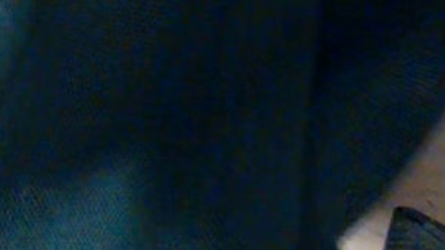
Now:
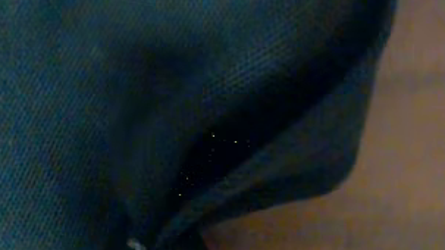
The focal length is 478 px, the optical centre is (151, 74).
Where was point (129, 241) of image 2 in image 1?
on the gripper
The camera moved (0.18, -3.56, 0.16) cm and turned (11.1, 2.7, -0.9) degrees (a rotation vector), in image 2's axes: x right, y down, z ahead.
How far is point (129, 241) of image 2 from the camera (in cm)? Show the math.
In image 1: it moves with the camera, so can't triangulate
Estimated depth ≈ 8.0 cm
